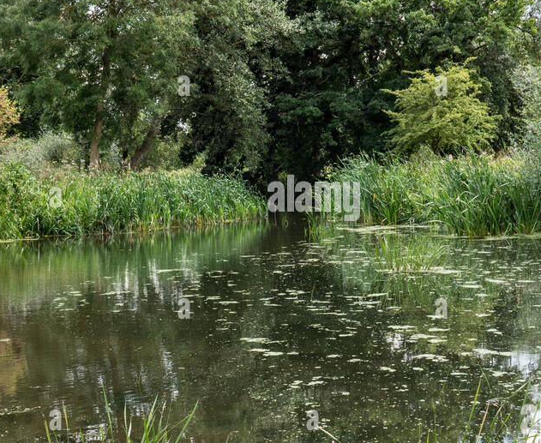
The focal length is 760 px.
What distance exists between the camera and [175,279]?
881 centimetres

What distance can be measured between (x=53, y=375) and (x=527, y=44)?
2663 cm

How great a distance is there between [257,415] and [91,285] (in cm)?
509

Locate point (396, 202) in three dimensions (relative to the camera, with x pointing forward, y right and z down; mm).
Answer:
(15995, 2678, -397)

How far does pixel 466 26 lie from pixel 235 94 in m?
8.38

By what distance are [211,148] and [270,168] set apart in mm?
4714

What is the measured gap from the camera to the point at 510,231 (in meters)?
13.0

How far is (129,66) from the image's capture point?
73.5 ft

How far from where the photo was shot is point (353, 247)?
464 inches

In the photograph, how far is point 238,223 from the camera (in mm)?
21795

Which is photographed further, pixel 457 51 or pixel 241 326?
pixel 457 51

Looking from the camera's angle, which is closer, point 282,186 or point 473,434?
point 473,434

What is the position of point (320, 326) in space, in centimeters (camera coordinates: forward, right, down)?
(570, 38, 80)

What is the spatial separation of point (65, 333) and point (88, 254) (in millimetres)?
6842

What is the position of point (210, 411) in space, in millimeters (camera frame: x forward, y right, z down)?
(3715, -292, 932)

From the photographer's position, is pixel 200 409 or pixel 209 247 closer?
pixel 200 409

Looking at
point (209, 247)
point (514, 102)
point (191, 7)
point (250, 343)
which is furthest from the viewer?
point (514, 102)

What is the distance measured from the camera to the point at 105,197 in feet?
57.7

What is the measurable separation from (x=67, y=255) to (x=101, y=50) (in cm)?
1088

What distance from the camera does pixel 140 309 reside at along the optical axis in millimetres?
6717

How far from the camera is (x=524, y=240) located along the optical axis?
11.7 metres

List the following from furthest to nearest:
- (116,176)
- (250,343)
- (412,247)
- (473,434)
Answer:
1. (116,176)
2. (412,247)
3. (250,343)
4. (473,434)

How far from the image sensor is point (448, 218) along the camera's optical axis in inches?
524
